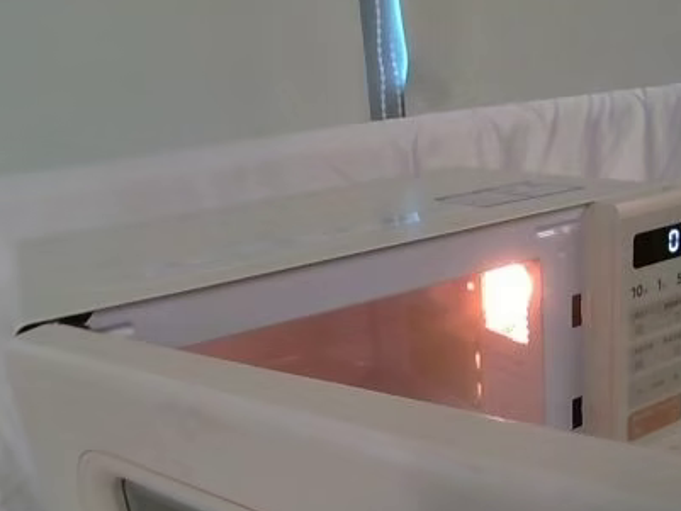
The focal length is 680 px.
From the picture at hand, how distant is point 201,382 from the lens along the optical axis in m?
0.21

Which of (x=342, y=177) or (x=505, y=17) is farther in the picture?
(x=505, y=17)

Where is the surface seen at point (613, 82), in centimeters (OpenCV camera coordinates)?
(47.8, -30.2, 118.4)

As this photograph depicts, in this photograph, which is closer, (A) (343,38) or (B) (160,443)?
(B) (160,443)

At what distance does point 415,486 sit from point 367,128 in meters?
0.62

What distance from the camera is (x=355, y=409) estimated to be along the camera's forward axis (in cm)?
18.5

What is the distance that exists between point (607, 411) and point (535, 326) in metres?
0.08

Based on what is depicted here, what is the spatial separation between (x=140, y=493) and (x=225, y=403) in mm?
82

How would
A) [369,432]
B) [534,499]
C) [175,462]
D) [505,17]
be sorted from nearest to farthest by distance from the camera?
1. [534,499]
2. [369,432]
3. [175,462]
4. [505,17]

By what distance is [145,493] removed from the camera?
9.99 inches

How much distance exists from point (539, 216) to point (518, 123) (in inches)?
16.78

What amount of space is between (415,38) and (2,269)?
0.68 metres

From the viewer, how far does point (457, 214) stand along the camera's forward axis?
0.44m

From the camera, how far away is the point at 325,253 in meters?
0.38

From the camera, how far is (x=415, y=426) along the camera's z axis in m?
0.17

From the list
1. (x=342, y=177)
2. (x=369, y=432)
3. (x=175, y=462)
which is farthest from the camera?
(x=342, y=177)

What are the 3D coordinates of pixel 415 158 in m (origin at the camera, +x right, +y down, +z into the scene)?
(0.085, -0.108, 0.770)

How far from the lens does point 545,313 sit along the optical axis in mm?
448

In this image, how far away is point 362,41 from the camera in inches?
39.42

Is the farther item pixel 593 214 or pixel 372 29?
pixel 372 29

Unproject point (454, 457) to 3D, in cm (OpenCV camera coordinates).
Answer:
(2.8, 5.0, 16.2)

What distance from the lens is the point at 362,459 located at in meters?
0.17

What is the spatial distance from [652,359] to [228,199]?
0.43 m
